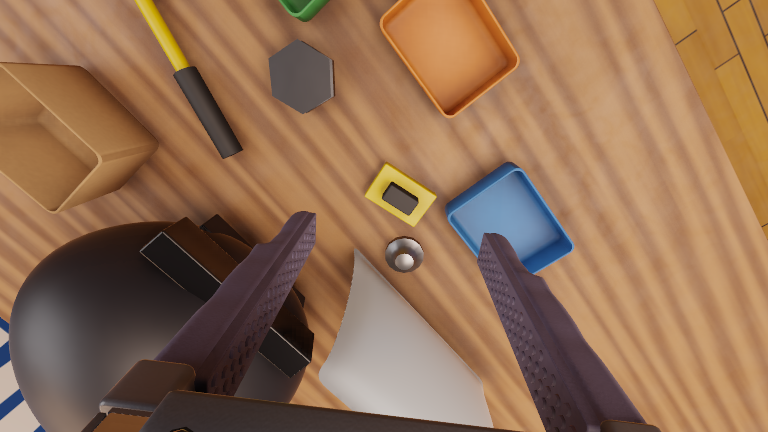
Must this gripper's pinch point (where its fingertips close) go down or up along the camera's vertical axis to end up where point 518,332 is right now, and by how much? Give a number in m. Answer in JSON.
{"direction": "down", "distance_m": 0.028}

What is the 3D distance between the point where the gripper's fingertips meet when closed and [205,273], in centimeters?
22.6

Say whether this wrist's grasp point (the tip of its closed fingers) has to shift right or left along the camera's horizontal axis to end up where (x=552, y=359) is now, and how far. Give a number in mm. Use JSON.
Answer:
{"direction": "right", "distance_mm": 37}

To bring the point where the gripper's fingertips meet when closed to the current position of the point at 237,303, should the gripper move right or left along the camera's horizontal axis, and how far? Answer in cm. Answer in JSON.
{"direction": "left", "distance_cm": 4.8}

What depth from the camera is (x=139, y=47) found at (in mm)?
380

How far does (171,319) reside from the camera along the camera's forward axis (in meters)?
0.296

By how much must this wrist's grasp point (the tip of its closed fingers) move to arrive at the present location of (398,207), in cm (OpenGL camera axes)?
(1.0, 2.1, -23.5)

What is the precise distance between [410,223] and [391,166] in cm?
7.6

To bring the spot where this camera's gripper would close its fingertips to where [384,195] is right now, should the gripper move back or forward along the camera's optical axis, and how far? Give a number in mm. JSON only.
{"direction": "forward", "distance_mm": 231}

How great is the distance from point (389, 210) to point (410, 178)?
0.156 ft

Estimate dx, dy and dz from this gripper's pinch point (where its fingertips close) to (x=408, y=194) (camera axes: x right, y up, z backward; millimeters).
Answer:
(22, 36, -233)

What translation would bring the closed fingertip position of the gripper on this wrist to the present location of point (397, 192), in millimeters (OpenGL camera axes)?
(9, 38, -228)

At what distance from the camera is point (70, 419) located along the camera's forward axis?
270 mm

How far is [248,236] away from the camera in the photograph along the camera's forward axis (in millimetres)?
461

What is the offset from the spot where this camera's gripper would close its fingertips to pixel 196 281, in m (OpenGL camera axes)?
(-0.179, -0.049, -0.143)

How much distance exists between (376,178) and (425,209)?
0.235 ft

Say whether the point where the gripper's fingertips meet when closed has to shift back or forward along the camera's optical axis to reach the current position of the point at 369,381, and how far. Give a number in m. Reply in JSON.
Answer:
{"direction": "forward", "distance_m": 0.122}

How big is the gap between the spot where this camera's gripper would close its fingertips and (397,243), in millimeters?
276

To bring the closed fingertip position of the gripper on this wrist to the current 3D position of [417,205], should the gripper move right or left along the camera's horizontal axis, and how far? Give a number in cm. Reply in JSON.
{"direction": "right", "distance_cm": 3.4}

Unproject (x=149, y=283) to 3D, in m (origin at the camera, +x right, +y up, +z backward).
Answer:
(-0.207, -0.060, -0.300)
